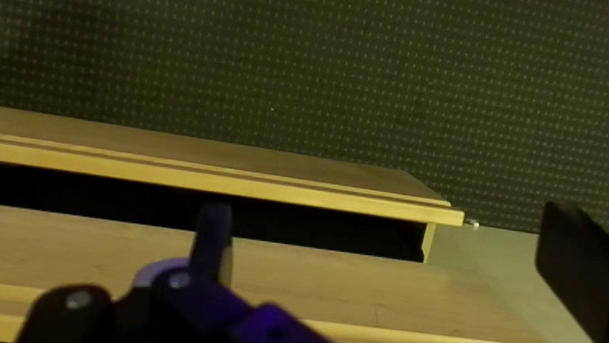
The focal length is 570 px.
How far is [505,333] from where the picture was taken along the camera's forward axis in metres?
0.49

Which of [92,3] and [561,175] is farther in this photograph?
[561,175]

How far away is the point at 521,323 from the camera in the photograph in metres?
0.53

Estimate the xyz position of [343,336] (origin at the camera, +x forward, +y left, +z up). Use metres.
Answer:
(0.438, -0.029, -0.126)

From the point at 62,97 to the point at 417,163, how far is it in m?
0.86

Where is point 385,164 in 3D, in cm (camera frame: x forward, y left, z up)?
(142.8, -20.1, 1.8)

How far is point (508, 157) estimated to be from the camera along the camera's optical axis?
147.8 centimetres

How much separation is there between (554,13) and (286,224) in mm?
1075

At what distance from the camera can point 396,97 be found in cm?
139.0

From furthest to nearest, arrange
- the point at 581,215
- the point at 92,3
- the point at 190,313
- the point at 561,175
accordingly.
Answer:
1. the point at 561,175
2. the point at 92,3
3. the point at 581,215
4. the point at 190,313

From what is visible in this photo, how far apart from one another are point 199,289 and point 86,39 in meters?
1.25

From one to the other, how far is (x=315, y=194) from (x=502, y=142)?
0.96 m

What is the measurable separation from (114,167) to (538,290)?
0.92m

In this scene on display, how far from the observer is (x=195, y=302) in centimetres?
10.7

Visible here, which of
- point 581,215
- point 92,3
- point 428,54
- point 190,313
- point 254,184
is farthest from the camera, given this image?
point 428,54

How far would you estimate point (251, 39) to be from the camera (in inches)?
51.08

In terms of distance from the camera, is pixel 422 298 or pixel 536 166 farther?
pixel 536 166

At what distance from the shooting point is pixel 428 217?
67.4 cm

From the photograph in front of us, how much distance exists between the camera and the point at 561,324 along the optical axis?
104.2cm

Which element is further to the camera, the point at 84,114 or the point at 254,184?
the point at 84,114

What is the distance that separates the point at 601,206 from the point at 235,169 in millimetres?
1254

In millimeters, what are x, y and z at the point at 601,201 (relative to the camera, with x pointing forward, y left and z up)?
(1552, -788, -80)

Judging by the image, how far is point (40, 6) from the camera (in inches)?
47.42
